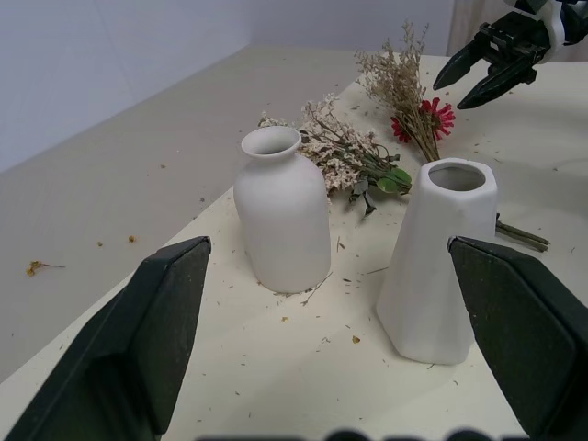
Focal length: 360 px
Q: how far away is the spot at (437,311) from the camera in this shot
Use centimetres.
A: About 21.9 centimeters.
Q: how far away is the spot at (359,302) from the camera in this shot
Use centimetres.
A: About 30.0 centimeters.
Q: how far away is the spot at (162,152) from the camera in this shot
Use centimetres.
A: About 54.3 centimeters.
Q: how far away is the spot at (453,401) from the camera in this shot
Use centimetres.
A: About 23.5 centimeters.
Q: how far away is the spot at (154,171) from the camera in this shot
Use centimetres.
A: About 50.1 centimeters.
Q: how far away is the spot at (314,427) from the camera in this shot
Use centimetres.
A: About 23.6 centimeters.
Q: Is the spot at (328,303) less than 10 centimeters from the camera? (Y/N)
A: N.
